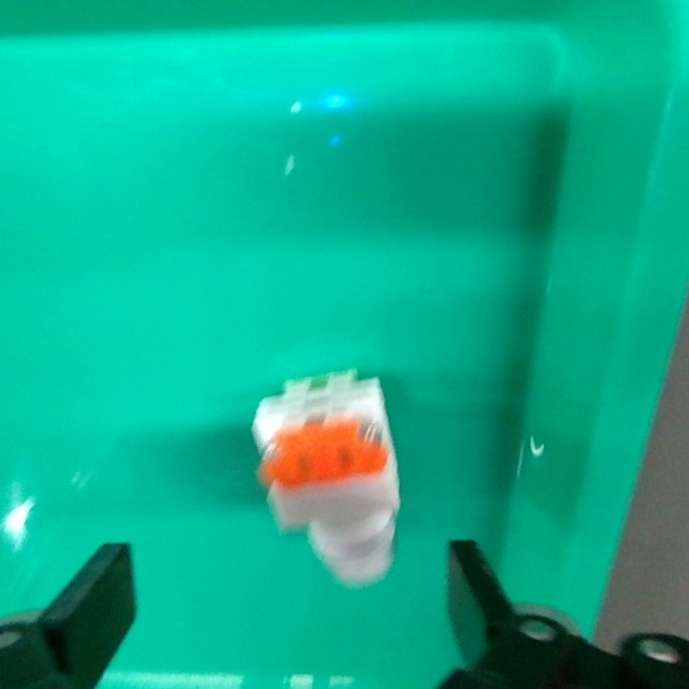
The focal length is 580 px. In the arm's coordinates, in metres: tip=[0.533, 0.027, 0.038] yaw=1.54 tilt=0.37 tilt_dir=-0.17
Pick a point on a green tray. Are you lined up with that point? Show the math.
Green tray: at (130, 215)
Spot straight below the gripper: (305, 486)
Offset right in the image ≈ -0.046 m
Offset up in the image ≈ 0.096 m
Image right, in the arm's axes = (cos(yaw), sin(yaw)) = (cos(1.54), sin(1.54)) = (0.031, 1.000)
Image up, in the arm's axes = (-sin(yaw), cos(yaw)) = (-1.000, 0.031)
Move = offset right × image right + offset up × image up = -0.046 × (0.031, 1.000) + 0.096 × (-1.000, 0.031) = (-0.097, -0.043) m
Target = tip + move = (0.533, 0.027) + (-0.097, -0.043) = (0.436, -0.016) m
Length of the move = √((-0.097)² + (-0.043)²) = 0.106 m
Lined up (within 0.02 m)? 0.106 ≥ 0.02, so no
